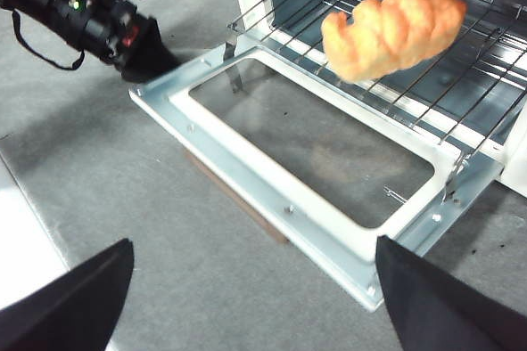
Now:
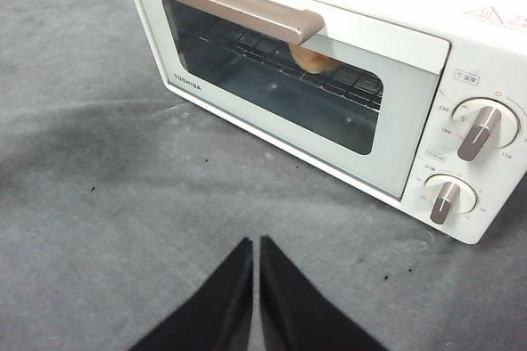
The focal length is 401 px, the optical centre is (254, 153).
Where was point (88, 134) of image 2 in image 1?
hidden
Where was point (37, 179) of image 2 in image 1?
[124, 121]
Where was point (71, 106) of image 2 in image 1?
hidden
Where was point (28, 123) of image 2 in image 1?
hidden
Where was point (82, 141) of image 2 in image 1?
hidden
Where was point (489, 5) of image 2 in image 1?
out of view
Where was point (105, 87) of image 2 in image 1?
[188, 36]
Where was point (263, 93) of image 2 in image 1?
hidden
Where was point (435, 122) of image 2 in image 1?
out of view
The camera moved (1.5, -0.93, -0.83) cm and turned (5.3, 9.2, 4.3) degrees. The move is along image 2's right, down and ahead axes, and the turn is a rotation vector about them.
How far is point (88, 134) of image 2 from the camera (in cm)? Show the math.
Same point in image 1: hidden, so can't triangulate
Depth: about 48.0 cm
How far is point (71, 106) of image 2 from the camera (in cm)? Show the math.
Same point in image 1: hidden, so can't triangulate
Depth: about 51.5 cm
